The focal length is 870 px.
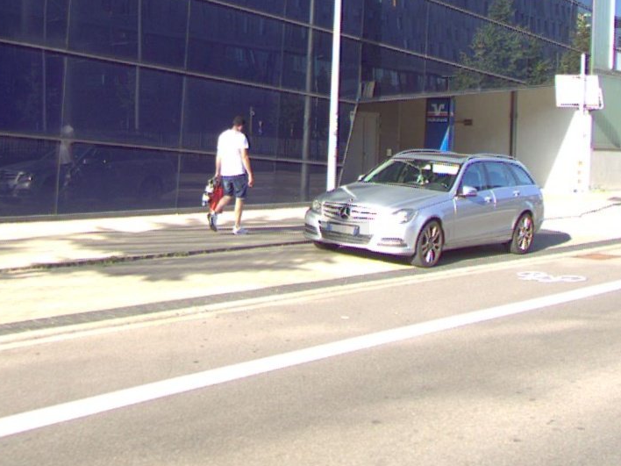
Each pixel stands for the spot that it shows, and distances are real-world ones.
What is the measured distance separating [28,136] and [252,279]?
490 centimetres

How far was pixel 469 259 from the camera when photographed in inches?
509

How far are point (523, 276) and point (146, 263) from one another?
459 centimetres

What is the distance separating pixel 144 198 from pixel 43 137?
243cm

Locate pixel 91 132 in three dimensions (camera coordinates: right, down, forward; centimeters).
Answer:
(-350, -153, 1371)

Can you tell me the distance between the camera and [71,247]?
1072 cm

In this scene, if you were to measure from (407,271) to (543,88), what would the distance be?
2051cm

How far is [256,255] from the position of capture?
1165 centimetres

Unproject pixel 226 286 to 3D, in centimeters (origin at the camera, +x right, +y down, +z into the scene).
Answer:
(-89, 55, 933)

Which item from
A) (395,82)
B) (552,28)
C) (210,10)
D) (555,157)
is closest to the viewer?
(210,10)

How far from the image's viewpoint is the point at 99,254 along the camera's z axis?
10.5 metres

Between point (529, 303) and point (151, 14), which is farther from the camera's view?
point (151, 14)

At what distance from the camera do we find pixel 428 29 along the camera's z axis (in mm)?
21509

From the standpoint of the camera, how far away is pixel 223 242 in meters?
12.1

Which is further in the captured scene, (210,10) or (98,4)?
(210,10)

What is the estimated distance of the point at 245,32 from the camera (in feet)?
54.1

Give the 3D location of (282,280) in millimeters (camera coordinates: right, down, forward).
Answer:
(-332, 505, 9966)

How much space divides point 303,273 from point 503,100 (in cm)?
2196

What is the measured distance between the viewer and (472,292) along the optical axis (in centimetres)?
996

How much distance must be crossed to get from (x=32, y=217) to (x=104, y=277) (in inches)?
172

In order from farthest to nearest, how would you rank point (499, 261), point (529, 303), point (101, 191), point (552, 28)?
1. point (552, 28)
2. point (101, 191)
3. point (499, 261)
4. point (529, 303)

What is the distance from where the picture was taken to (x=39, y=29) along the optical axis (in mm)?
12694
